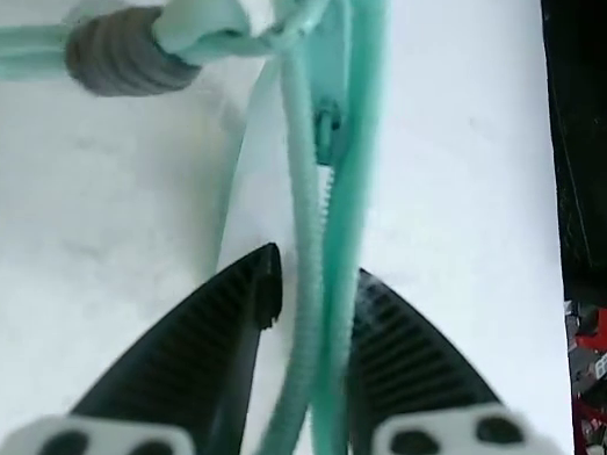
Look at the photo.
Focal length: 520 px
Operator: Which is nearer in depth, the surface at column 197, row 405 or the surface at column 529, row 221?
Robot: surface at column 197, row 405
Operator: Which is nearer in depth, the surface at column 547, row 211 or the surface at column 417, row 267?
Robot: surface at column 417, row 267
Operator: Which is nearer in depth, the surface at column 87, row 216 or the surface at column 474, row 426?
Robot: surface at column 474, row 426
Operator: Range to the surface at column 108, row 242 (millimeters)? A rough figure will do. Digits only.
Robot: 260
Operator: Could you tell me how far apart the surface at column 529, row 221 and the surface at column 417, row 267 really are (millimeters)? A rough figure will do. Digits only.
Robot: 133
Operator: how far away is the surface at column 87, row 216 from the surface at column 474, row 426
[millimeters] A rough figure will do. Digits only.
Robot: 219
